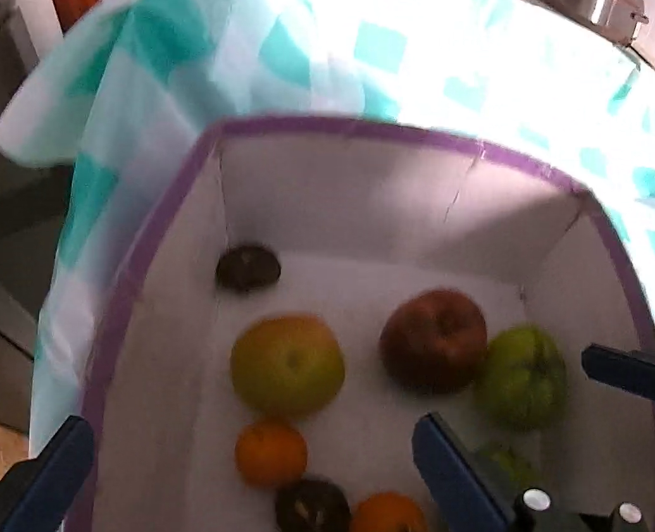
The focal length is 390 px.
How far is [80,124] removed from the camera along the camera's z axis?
0.630 feet

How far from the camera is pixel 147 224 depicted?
0.496ft

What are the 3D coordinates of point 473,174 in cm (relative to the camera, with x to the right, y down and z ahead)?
(9.4, -5.9, 23.2)

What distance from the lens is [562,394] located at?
0.199 m

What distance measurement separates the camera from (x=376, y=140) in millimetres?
217

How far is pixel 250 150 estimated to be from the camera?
0.212m

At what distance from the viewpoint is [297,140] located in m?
0.213

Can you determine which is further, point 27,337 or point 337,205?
point 27,337

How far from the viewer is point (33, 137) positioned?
18.2 centimetres

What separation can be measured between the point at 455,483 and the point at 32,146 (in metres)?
0.273

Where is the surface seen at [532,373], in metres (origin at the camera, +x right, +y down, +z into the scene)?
(0.123, 0.058, 0.201)

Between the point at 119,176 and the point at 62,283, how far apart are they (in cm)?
6.3

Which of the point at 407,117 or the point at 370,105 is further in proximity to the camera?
the point at 407,117

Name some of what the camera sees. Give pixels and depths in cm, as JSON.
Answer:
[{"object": "yellow-green apple", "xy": [287, 365], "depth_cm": 18.5}, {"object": "dark red apple", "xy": [435, 340], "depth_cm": 20.7}]

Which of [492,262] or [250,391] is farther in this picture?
[492,262]

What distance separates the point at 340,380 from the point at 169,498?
4.54 inches

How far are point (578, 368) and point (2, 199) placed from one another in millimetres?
637

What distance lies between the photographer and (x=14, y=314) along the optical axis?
396 millimetres
